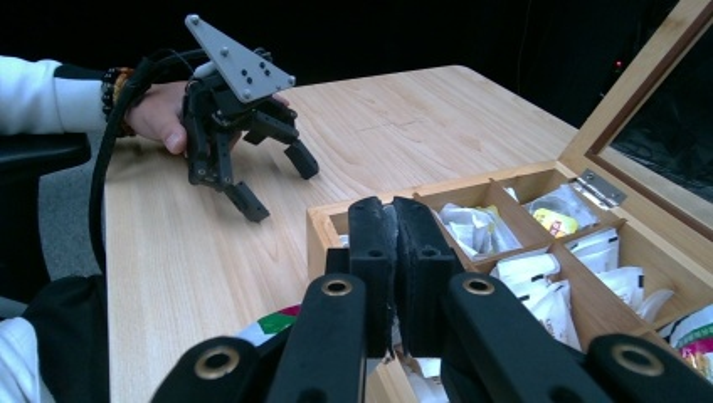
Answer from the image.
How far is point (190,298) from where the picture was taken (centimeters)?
Roughly 28 cm from the viewpoint.

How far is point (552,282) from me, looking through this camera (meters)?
0.24 m.

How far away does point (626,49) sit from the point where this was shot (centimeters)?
The depth is 139 cm.

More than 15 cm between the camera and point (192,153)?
yes

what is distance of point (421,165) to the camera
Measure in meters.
Approximately 0.43 m.

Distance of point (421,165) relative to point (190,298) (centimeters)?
Looks like 28 cm.

